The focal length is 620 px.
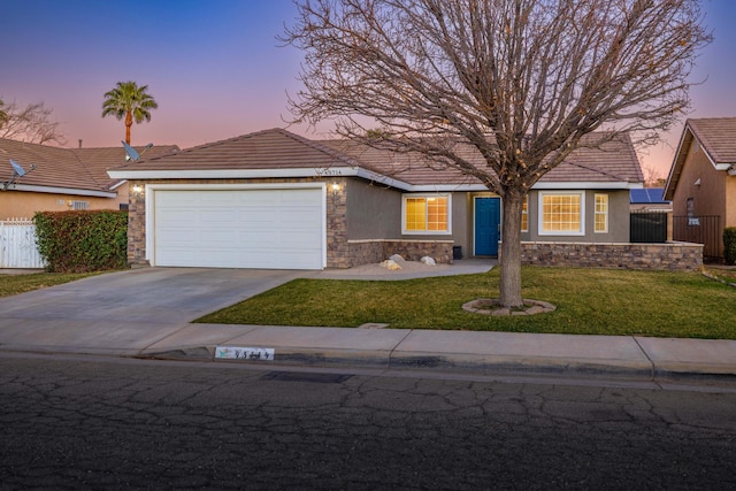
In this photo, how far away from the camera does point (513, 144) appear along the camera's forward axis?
1013cm

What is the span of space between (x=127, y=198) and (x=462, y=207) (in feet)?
54.1

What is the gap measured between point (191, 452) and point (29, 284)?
1281cm

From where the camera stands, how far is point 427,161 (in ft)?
35.0

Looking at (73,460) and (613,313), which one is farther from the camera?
(613,313)

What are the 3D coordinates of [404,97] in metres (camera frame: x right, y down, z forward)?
(0.58, -2.39, 10.03)

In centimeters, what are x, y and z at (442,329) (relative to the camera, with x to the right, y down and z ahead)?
(116, 131, 973)

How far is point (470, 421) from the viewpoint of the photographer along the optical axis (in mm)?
5617

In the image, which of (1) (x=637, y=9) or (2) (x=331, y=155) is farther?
(2) (x=331, y=155)

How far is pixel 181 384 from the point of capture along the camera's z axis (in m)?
7.12

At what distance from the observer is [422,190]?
891 inches

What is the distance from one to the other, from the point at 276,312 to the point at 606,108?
21.5 ft

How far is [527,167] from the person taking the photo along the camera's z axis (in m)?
10.4

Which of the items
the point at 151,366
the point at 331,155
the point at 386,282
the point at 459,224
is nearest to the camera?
the point at 151,366

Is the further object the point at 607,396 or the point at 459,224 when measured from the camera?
the point at 459,224

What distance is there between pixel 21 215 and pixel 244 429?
22.1 m

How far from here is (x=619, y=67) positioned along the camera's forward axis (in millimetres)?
9891

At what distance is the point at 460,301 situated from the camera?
11828mm

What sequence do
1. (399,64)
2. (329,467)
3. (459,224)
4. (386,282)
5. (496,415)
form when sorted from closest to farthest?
(329,467)
(496,415)
(399,64)
(386,282)
(459,224)

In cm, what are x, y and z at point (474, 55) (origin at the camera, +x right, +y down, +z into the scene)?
(172, -307, 1005)

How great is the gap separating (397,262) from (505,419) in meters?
12.8

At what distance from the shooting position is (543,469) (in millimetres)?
4426

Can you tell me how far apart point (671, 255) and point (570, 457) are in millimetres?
15271
